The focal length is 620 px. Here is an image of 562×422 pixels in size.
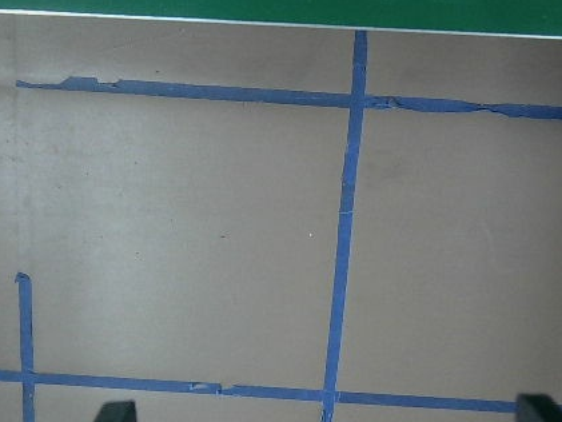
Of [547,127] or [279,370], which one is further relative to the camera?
[279,370]

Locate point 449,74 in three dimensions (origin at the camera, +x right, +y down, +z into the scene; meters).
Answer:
(0.121, -0.099, 0.446)

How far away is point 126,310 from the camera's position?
49.3 cm

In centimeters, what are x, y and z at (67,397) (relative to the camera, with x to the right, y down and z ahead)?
(-17.4, 15.2, 51.2)

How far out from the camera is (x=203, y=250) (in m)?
0.48

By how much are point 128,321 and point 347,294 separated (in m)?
0.17

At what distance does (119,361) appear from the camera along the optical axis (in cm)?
50.4

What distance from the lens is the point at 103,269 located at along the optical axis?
1.587ft

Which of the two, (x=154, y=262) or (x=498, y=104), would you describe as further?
(x=154, y=262)

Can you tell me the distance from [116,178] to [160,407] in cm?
19.3

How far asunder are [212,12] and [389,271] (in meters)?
0.24

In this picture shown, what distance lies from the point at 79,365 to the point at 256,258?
170mm

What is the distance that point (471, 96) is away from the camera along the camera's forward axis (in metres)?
0.45

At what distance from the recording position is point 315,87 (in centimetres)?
44.9

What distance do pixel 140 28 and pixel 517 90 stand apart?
0.28 meters

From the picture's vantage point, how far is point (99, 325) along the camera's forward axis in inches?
19.51

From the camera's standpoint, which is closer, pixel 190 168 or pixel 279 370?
pixel 190 168

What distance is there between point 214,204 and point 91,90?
0.404 feet

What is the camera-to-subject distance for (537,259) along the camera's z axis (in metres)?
0.48

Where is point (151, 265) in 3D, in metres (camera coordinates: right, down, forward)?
(-0.100, 0.042, 0.483)

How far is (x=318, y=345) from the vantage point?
500 mm
